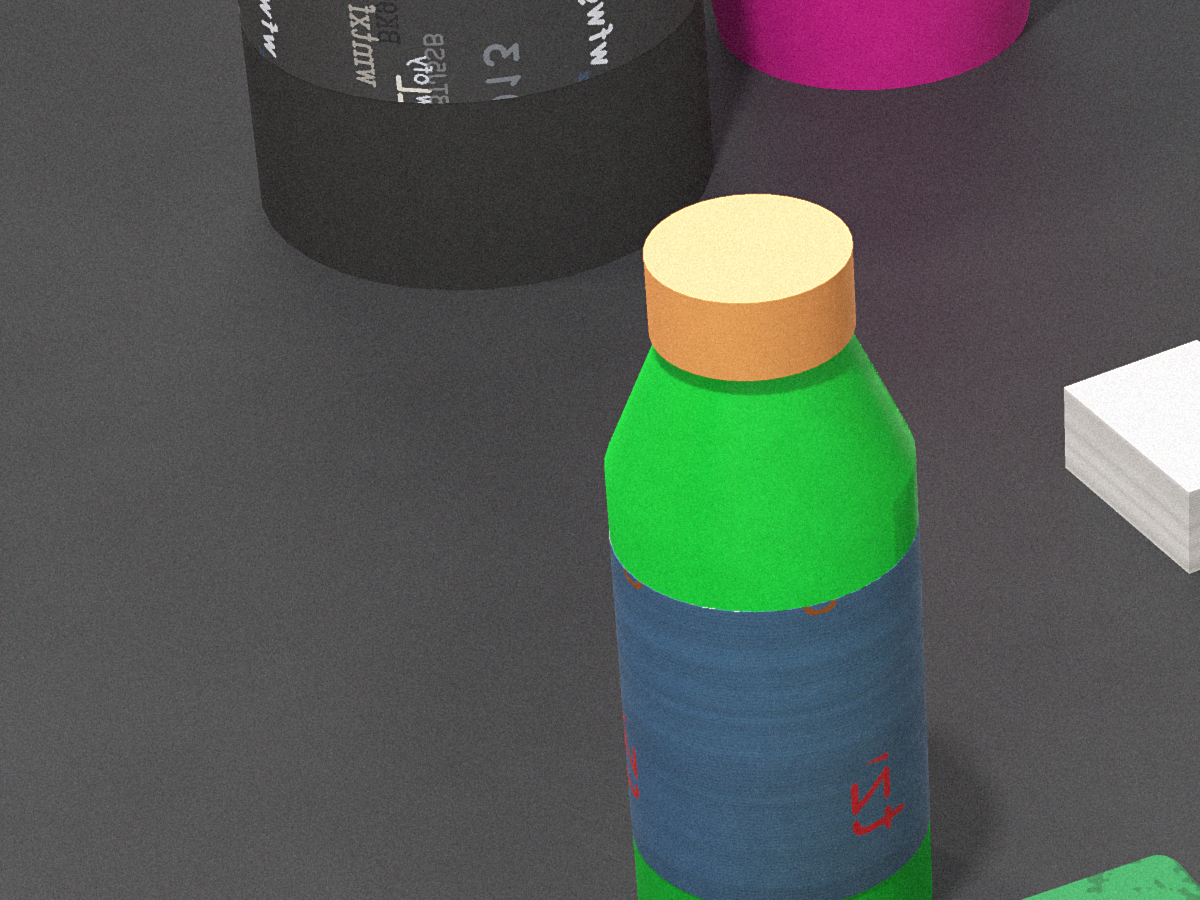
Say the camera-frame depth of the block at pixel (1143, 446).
0.856 metres.

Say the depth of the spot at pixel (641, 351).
0.923 metres.

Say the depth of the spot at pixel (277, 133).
0.949 metres.

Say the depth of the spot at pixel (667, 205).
0.955 metres.

